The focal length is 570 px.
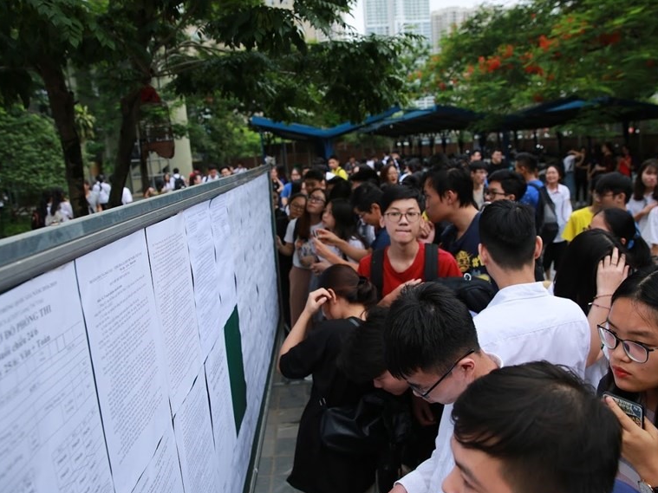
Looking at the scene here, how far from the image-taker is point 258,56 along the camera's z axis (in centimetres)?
517

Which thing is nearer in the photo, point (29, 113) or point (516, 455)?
point (516, 455)

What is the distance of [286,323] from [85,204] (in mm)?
2313

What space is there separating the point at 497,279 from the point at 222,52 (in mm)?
4650

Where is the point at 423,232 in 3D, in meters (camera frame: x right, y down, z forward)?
(0.63, -0.09, 3.83)

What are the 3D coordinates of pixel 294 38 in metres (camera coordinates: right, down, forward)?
(-0.26, -1.56, 4.29)

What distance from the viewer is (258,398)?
3814mm

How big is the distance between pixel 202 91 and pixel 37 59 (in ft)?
6.04

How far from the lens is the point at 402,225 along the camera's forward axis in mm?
3181

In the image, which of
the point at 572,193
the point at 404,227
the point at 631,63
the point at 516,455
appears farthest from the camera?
the point at 572,193

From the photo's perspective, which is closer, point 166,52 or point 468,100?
point 166,52

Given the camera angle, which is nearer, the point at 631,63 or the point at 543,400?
the point at 543,400

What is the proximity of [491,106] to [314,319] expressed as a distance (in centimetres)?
1423

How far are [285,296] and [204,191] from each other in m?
3.77

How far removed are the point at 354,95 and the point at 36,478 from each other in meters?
5.13

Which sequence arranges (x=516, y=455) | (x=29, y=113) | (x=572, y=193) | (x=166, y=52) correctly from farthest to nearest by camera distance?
(x=29, y=113)
(x=572, y=193)
(x=166, y=52)
(x=516, y=455)

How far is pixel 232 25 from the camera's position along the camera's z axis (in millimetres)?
4219

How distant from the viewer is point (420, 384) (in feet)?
5.42

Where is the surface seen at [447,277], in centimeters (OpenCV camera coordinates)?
(60, 16, 287)

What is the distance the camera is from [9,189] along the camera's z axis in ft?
57.6

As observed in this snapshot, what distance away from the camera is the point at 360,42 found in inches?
203

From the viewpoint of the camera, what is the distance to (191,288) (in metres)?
2.09

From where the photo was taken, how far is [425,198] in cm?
403
